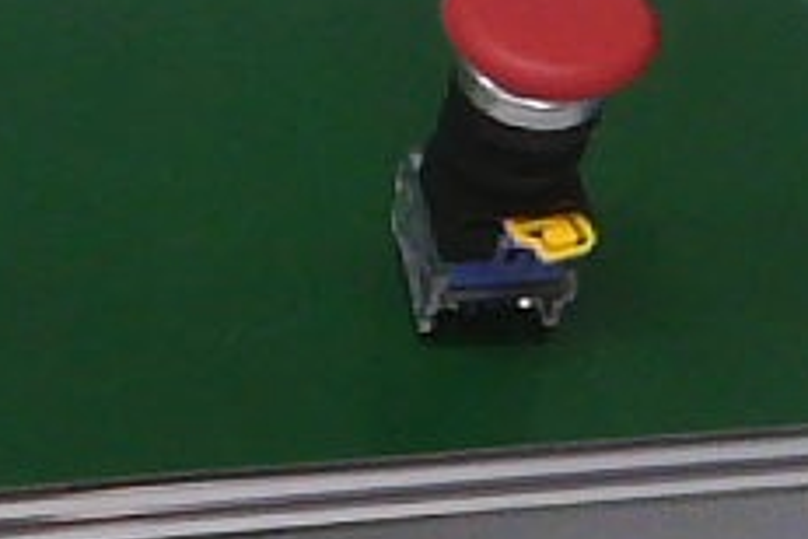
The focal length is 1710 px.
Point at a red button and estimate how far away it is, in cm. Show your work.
Position in the image: (547, 19)
Edge pixels: (445, 22), (655, 22)
Span in pixels = 655 - 445 = 210 px
Real span: about 3.7 cm
Distance = focal length * real span / span in pixels = 1710 * 3.7 / 210 = 30.1 cm
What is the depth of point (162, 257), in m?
0.357
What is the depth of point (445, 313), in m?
0.349
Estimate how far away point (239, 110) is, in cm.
38.5
